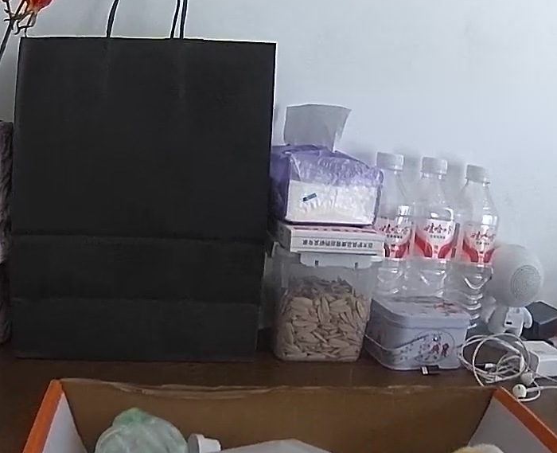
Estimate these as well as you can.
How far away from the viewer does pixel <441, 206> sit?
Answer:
I'd estimate 28.6 inches.
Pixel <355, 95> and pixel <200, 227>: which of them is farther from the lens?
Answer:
It would be pixel <355, 95>.
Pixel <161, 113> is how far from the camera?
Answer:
Maybe 22.2 inches.
